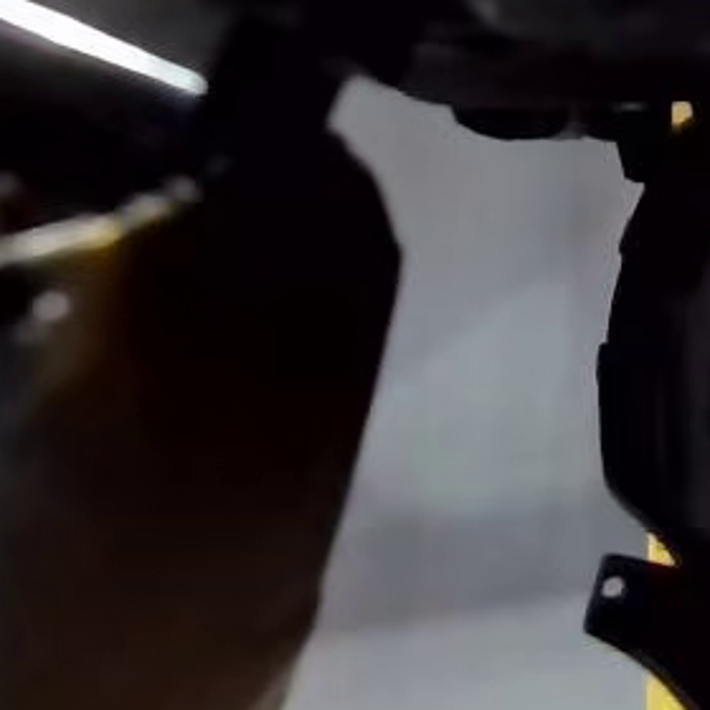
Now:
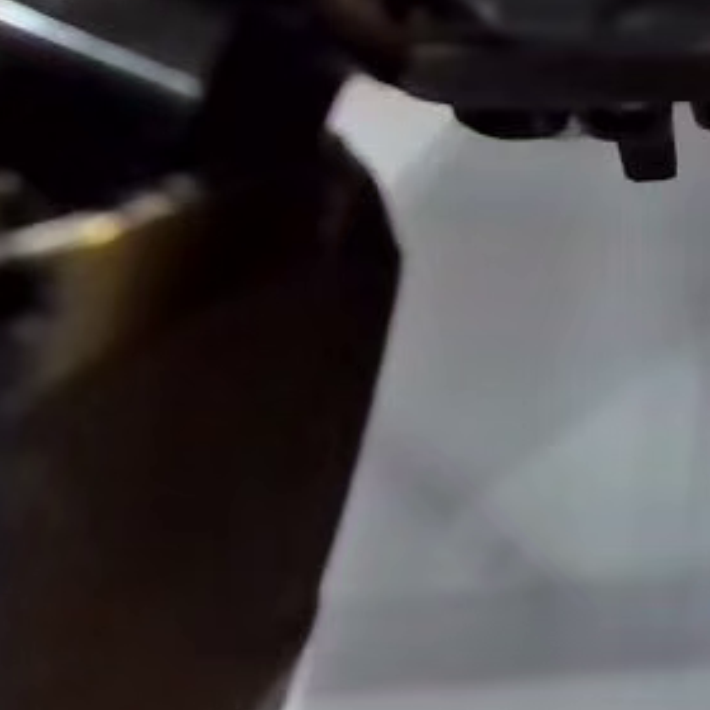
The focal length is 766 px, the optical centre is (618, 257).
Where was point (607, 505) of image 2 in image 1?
[475, 433]
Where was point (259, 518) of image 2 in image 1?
on the gripper
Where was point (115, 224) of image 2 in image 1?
on the gripper
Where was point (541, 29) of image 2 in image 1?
on the gripper
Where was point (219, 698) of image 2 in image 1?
on the gripper
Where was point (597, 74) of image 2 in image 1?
on the gripper
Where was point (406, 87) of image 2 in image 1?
on the gripper
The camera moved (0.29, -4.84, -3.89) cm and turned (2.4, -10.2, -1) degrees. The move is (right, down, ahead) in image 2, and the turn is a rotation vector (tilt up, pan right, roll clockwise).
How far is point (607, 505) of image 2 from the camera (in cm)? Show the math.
Match in image 1: (475, 433)
Lens distortion: small
Without the rotation = (475, 433) rotated by (-2.4, 10.2, 1) degrees = (609, 462)
Parallax in y = 462 - 505 = -43 px
Pixels from centre = 462 - 257 = 205 px
Depth = (focal length * move down - pixels from centre * move ahead) / parallax = (766 * (-4.84) - 205 * (-3.89)) / (-43) = (-3707.44 - (-797.45)) / (-43) = -2909.99 / (-43) = 67.7 cm
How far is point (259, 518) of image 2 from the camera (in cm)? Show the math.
Match in image 1: it moves with the camera, so can't triangulate
Depth: about 6.2 cm
